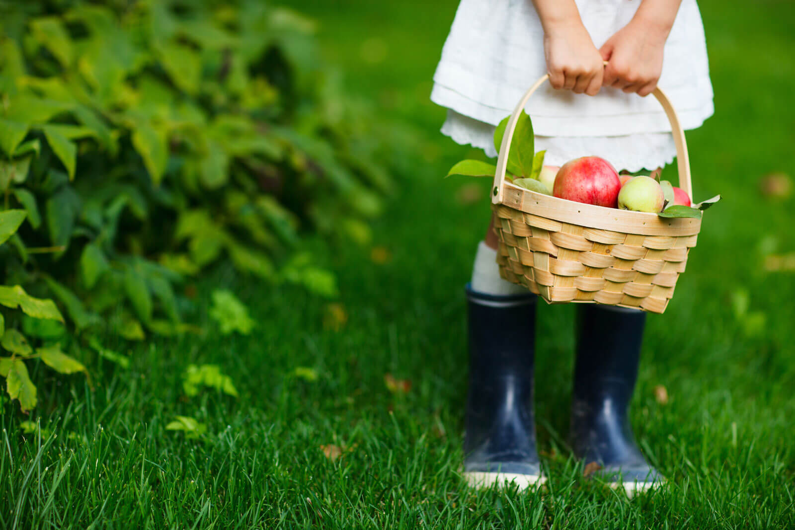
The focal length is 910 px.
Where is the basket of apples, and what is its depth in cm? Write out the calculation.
Position in the image: (588, 221)
Edge pixels: (454, 166), (685, 262)
Size in pixels = sqrt((685 - 454)**2 + (262 - 166)**2) = 250 px
Actual size ~ 27.2 cm
Depth = focal length * actual size / size in pixels = 910 * 27.2 / 250 = 99.0 cm
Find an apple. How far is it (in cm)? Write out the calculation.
Position in the image: (588, 182)
Edge pixels: (555, 177), (620, 187)
Size in pixels = sqrt((620 - 555)**2 + (187 - 177)**2) = 66 px
Actual size ~ 7.2 cm
Depth = focal length * actual size / size in pixels = 910 * 7.2 / 66 = 99.3 cm
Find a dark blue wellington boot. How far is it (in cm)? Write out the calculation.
Position in the image: (502, 392)
Edge pixels: (500, 296), (502, 484)
Size in pixels = sqrt((502 - 500)**2 + (484 - 296)**2) = 188 px
Actual size ~ 25.2 cm
Depth = focal length * actual size / size in pixels = 910 * 25.2 / 188 = 122.0 cm
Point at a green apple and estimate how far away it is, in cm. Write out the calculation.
Position in the image: (642, 195)
Edge pixels: (618, 193), (665, 197)
Size in pixels = sqrt((665 - 618)**2 + (197 - 193)**2) = 47 px
Actual size ~ 4.9 cm
Depth = focal length * actual size / size in pixels = 910 * 4.9 / 47 = 94.9 cm
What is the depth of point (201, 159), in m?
1.539
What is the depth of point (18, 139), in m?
1.179
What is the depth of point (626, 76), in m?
1.050
